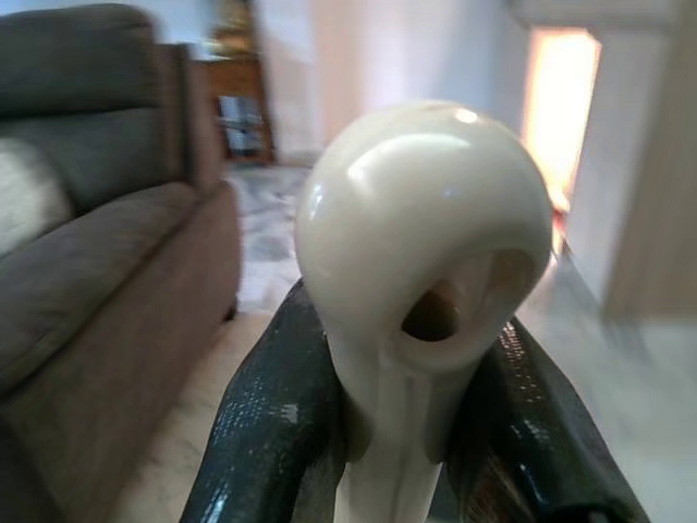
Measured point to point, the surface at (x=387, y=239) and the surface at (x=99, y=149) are 104.9cm apart.
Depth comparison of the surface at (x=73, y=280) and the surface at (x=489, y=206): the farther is the surface at (x=73, y=280).
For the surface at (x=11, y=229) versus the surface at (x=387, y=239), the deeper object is the surface at (x=11, y=229).
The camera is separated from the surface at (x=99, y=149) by 93.3cm.
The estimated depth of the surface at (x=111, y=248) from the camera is 80.7cm.
